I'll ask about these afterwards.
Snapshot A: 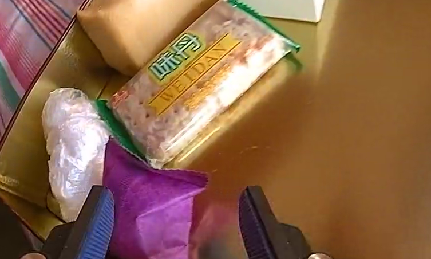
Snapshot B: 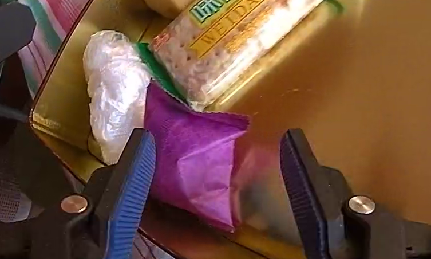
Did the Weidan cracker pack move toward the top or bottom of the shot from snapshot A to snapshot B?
Top.
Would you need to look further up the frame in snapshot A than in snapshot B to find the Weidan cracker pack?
No.
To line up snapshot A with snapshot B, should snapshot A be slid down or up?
Up.
